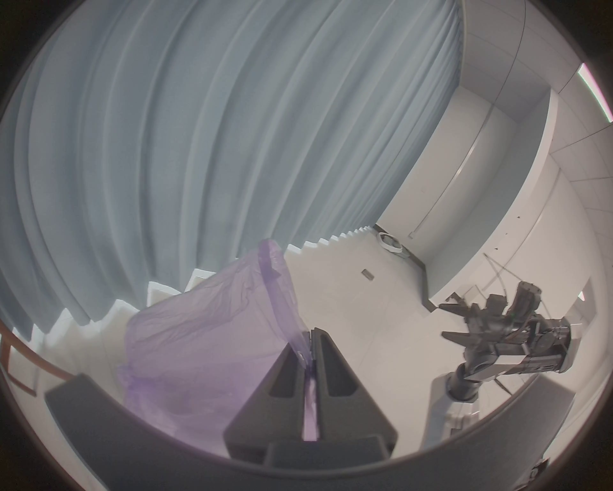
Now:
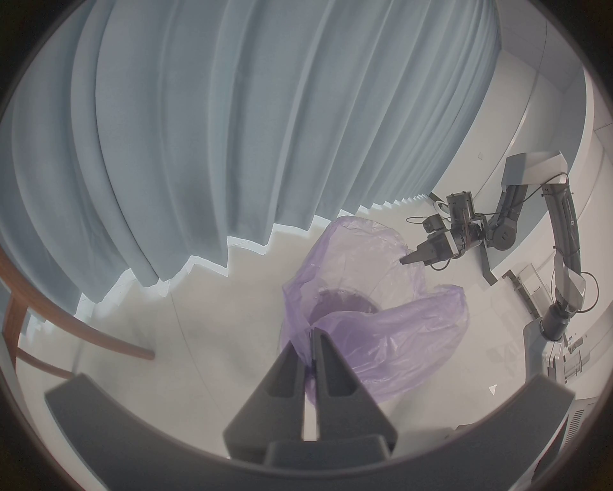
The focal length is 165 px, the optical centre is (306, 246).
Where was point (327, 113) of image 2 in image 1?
[232, 172]
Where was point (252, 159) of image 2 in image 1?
[159, 220]
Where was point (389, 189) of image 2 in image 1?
[324, 227]
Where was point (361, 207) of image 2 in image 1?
[290, 246]
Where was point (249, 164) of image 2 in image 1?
[157, 224]
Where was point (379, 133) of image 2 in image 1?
[301, 180]
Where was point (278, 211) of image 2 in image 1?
[198, 258]
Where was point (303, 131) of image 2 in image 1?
[211, 188]
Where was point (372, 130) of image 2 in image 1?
[287, 181]
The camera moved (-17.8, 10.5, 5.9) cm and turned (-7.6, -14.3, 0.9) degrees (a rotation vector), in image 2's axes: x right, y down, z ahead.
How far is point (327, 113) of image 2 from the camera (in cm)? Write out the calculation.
Match in image 1: (232, 172)
Lens distortion: too large to triangulate
Estimated depth: about 40.7 cm
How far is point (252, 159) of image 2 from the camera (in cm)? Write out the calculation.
Match in image 1: (159, 220)
Lens distortion: too large to triangulate
Estimated depth: about 39.6 cm
